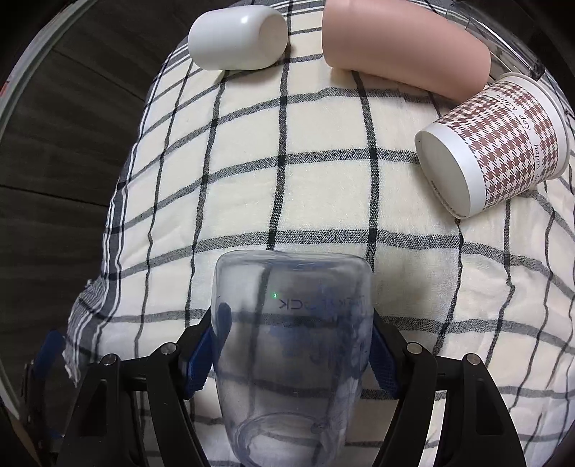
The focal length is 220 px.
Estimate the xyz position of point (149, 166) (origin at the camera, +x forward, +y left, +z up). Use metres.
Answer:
(0.177, 0.140, 0.080)

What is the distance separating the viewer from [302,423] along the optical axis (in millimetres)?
65

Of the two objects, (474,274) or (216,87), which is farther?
(216,87)

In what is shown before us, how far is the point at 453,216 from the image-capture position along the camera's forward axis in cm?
10.4

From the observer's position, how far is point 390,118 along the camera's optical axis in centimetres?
12.0

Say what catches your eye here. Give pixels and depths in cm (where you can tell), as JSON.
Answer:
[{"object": "checked cloth", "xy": [323, 200], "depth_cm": 13.0}, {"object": "clear plastic cup", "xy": [291, 345]}]

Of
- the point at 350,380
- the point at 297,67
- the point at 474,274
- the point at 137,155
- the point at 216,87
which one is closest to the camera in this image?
the point at 350,380

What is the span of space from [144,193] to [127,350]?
0.523 feet

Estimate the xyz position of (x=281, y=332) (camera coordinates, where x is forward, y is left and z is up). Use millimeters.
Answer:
(69, 3, -28)

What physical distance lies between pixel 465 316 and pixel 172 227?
0.723 feet

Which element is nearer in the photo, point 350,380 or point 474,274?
point 350,380

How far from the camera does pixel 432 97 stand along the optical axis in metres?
0.11

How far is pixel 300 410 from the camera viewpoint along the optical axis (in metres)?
0.07

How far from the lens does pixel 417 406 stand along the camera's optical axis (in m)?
0.04

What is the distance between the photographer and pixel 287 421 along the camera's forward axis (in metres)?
0.07

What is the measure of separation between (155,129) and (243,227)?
166mm

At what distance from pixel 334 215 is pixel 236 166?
0.08 m

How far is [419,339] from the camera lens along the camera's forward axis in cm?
10.7
